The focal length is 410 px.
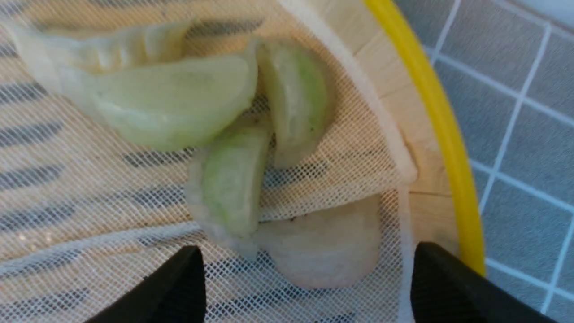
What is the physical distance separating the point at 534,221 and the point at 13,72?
22.7 cm

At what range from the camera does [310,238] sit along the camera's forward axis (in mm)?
136

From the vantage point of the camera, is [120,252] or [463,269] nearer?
[463,269]

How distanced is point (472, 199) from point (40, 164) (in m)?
0.14

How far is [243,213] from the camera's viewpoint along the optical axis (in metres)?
0.13

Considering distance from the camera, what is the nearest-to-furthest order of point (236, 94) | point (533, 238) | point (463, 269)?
point (463, 269), point (236, 94), point (533, 238)

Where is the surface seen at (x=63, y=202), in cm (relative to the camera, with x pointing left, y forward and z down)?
(7.6, 13.4, 1.1)

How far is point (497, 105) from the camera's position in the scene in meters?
0.20

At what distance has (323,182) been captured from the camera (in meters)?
0.14

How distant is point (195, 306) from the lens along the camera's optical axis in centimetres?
10.7

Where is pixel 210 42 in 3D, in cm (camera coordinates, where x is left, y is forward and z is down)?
(3.0, 14.6, -4.5)

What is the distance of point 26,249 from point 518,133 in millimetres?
213

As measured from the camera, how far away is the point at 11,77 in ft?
0.44

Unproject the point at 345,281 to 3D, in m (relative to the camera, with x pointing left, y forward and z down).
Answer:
(-0.017, 0.140, 0.039)

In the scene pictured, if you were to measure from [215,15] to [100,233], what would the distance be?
3.35 inches

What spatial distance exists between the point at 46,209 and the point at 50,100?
0.04 meters

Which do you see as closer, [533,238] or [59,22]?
[59,22]

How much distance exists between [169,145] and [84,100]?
0.03m

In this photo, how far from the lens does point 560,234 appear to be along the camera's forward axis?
200mm

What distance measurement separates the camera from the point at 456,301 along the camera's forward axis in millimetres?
90

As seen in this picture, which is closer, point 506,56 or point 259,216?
point 259,216

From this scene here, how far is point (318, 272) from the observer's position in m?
0.14

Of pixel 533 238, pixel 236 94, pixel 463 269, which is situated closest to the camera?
pixel 463 269
